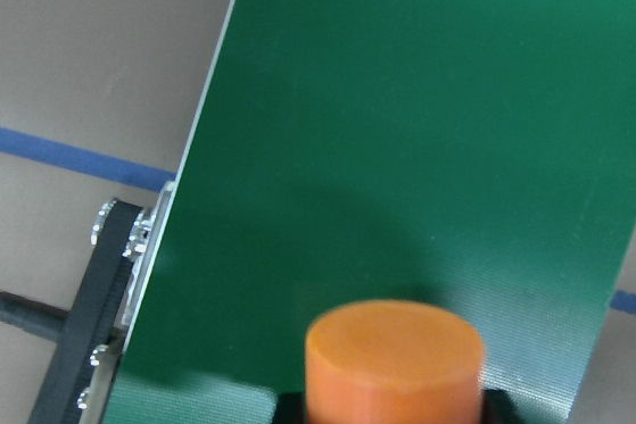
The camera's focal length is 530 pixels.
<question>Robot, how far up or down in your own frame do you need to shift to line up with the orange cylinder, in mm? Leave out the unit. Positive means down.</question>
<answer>-21</answer>
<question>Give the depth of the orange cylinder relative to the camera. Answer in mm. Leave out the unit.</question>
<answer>128</answer>
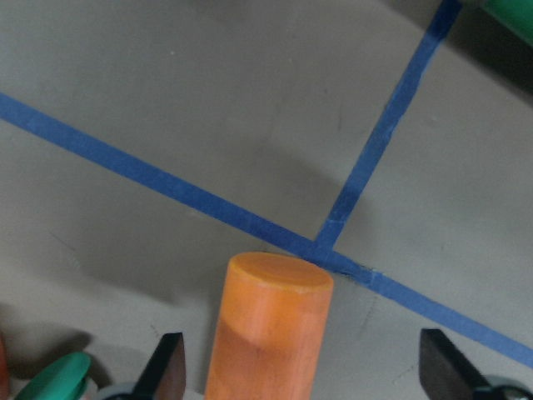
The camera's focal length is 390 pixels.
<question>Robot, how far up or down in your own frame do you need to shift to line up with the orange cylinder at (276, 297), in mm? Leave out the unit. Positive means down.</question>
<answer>-22</answer>
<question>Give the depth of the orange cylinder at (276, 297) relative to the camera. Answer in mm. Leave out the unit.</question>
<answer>148</answer>
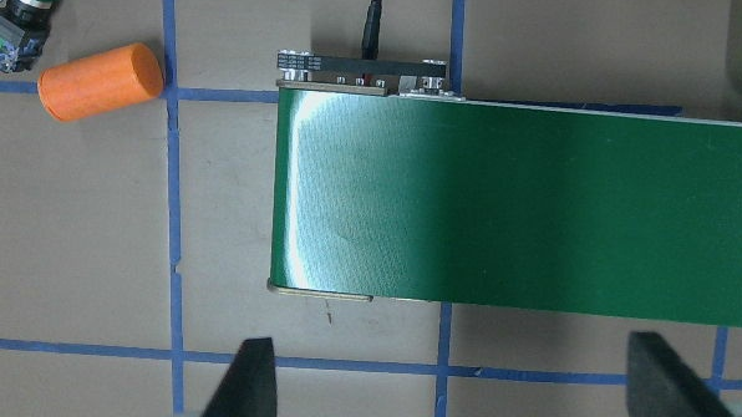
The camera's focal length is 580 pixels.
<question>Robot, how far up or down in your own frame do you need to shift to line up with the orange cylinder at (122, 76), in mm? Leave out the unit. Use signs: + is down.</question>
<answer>-74</answer>
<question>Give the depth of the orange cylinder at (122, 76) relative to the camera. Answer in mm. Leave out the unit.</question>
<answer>446</answer>
